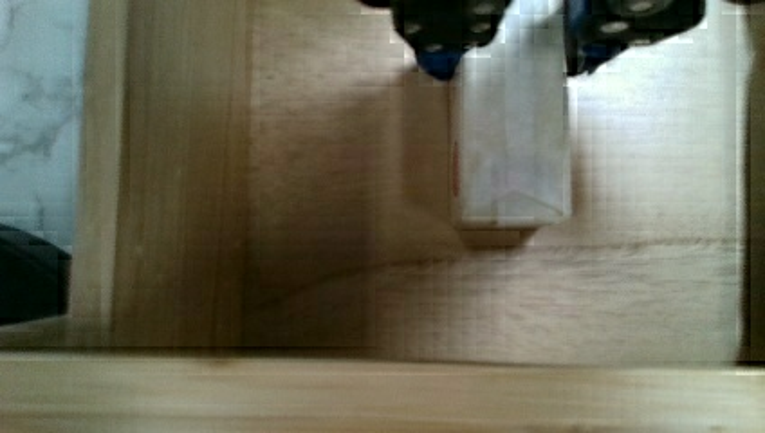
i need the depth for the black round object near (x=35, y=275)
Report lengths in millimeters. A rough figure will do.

198 millimetres

